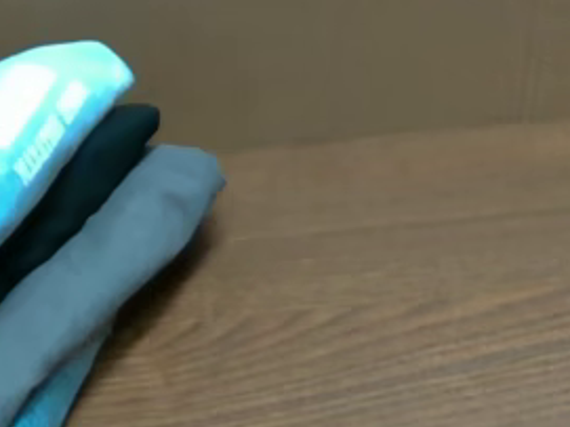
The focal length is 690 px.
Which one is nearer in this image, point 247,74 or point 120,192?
point 120,192

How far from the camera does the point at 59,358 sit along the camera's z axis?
312 mm

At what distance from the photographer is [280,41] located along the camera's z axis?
0.575 metres

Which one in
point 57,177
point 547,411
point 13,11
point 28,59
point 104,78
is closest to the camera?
point 547,411

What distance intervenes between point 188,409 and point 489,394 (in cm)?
14.9

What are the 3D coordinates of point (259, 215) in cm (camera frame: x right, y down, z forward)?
(-1.9, 0.2, 51.2)

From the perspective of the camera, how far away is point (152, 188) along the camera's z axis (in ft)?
1.354

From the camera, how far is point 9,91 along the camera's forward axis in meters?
0.362

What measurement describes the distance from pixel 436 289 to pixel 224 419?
0.502 ft

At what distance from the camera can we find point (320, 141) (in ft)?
2.031

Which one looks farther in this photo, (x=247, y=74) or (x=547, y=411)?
(x=247, y=74)

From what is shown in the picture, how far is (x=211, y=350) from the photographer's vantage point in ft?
1.241

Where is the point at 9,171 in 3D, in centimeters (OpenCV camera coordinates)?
(-12.9, -1.9, 32.1)

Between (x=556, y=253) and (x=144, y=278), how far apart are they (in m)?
0.255

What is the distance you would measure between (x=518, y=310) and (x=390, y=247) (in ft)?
0.328

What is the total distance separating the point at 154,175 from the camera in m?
0.423

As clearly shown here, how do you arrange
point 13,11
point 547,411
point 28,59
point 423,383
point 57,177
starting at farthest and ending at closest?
point 13,11 > point 28,59 > point 57,177 > point 423,383 > point 547,411

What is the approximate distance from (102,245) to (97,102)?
0.310 feet

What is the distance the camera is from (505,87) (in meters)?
0.602

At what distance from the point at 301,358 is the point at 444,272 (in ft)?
0.375

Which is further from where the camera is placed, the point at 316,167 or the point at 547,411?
the point at 316,167

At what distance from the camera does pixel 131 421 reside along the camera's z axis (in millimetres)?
336

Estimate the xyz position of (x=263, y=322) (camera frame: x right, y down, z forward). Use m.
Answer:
(-0.012, 0.064, 0.397)
